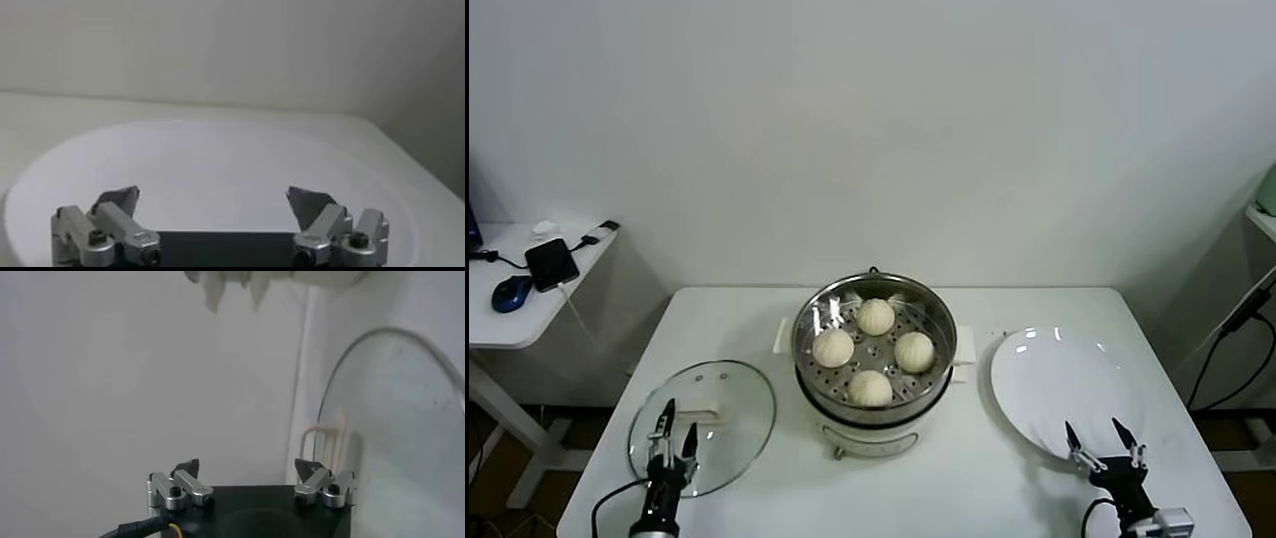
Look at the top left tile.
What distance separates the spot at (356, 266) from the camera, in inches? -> 6.1 in
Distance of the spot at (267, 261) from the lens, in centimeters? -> 15.5 cm
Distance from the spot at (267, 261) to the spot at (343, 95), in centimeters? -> 50.8 cm
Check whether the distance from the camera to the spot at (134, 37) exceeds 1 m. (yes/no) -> no
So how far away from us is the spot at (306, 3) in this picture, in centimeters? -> 57.0 cm
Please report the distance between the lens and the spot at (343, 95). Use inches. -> 24.7 in
